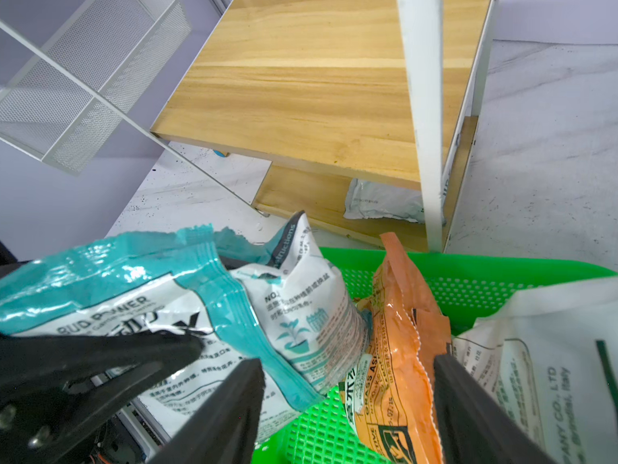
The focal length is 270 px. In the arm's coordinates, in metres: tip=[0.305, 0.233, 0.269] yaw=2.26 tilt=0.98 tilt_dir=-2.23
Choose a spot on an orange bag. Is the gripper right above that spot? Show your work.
Orange bag: pixel (401, 357)
Spot straight below the gripper: (390, 370)
Error right in the picture ≈ 0.007 m
Error up in the picture ≈ 0.007 m
Picture right, in the arm's axes = (cos(yaw), sin(yaw)) = (cos(2.26), sin(2.26)) = (-0.636, 0.772)
Picture up, in the arm's axes = (-sin(yaw), cos(yaw)) = (-0.772, -0.636)
Move = error right · picture right + error up · picture up = 0.007 · (-0.636, 0.772) + 0.007 · (-0.772, -0.636) = (-0.010, 0.001) m
Goal = tip + move = (0.305, 0.233) + (-0.010, 0.001) = (0.295, 0.234) m
Distance to move = √((-0.010)² + 0.001²) = 0.010 m
Lined up (within 0.02 m)? 0.010 < 0.02, so yes
